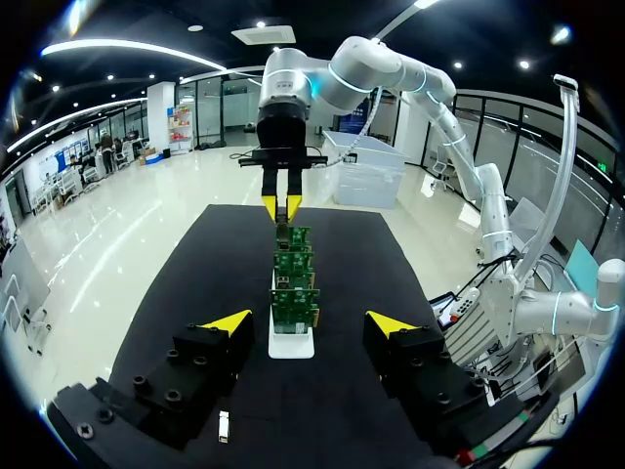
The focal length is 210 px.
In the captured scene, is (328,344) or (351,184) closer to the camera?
(328,344)

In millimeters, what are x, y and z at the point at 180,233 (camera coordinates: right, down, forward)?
(-1409, -50, 1827)

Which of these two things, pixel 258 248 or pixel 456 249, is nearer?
pixel 258 248

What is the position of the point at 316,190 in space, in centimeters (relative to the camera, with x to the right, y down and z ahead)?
(3.2, -68.0, 287.9)

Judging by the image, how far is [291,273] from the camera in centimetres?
34.0

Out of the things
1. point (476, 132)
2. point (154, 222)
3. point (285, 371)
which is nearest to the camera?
point (285, 371)

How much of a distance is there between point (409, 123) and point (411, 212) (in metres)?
3.348

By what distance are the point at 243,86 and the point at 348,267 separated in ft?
19.263

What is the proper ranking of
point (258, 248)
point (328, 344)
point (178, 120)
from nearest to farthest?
point (328, 344) → point (258, 248) → point (178, 120)

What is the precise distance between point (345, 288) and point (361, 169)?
2.091 metres

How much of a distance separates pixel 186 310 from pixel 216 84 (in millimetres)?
6193

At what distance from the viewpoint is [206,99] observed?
4.166m

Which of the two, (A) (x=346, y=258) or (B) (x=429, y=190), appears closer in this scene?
(A) (x=346, y=258)

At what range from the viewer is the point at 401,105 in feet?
14.354

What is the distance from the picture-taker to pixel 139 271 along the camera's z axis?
1.322 metres

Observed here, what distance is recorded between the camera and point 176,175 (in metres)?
3.245

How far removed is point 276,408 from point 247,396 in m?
0.051

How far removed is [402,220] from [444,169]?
2.879 metres

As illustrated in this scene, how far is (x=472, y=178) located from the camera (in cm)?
55.1

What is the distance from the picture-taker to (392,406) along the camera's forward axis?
0.237m

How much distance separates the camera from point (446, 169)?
411.5 cm

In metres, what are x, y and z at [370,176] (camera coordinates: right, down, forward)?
(0.672, -0.738, 2.335)

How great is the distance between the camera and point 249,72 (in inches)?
155.65
